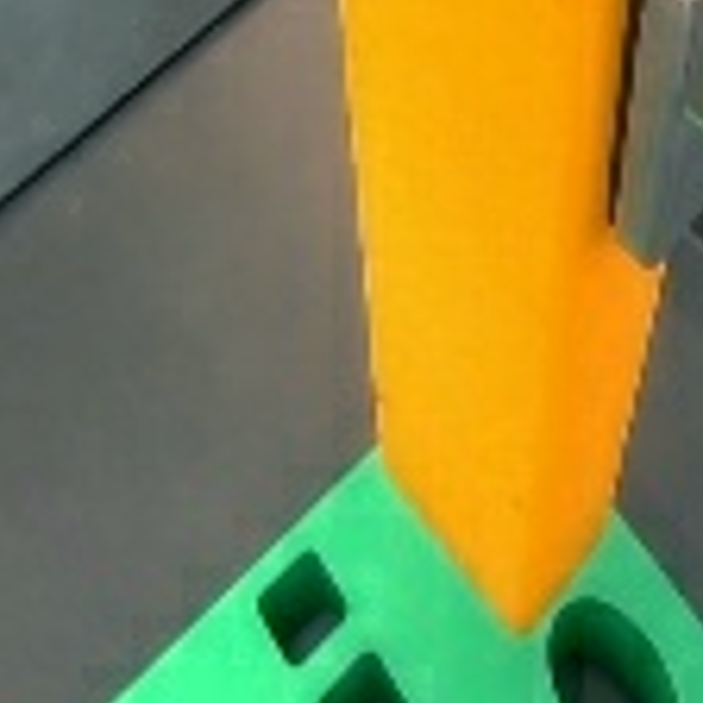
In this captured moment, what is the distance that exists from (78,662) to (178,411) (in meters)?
0.094

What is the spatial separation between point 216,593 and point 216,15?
0.265 m

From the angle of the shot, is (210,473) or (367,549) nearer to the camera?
(367,549)

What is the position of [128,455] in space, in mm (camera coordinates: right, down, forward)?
(-101, 35, 468)

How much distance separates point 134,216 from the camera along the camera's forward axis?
523 mm

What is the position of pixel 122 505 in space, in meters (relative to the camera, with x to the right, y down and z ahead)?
(-0.101, 0.051, 0.458)

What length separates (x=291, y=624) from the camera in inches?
16.05

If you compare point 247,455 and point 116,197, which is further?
point 116,197

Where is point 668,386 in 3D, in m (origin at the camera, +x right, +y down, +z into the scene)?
(0.149, 0.012, 0.450)

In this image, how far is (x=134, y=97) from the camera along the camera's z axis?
1.833ft

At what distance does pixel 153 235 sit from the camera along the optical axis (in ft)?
1.699

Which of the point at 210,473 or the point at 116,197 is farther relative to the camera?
the point at 116,197

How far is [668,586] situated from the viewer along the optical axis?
0.361m

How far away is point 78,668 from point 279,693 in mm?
110

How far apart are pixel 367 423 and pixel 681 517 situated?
14.6 cm

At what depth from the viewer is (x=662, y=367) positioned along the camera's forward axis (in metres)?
0.455

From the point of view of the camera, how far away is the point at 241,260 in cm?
50.5

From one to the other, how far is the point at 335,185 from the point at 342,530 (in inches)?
6.98

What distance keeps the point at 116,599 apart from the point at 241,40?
0.251 metres

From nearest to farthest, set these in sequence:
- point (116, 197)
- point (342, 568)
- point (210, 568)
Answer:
1. point (342, 568)
2. point (210, 568)
3. point (116, 197)

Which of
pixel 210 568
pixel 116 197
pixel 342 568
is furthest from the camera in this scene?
pixel 116 197

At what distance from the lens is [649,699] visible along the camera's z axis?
375mm

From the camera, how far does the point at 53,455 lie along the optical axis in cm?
47.1
